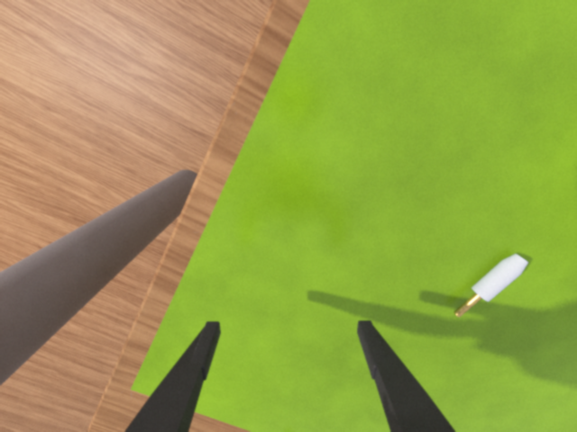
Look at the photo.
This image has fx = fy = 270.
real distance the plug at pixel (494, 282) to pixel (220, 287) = 153 mm
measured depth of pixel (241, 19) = 620 mm
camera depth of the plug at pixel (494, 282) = 145 mm
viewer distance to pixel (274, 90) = 120 mm
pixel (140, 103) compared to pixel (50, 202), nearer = Pixel (140, 103)
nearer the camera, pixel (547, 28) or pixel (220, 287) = Pixel (547, 28)
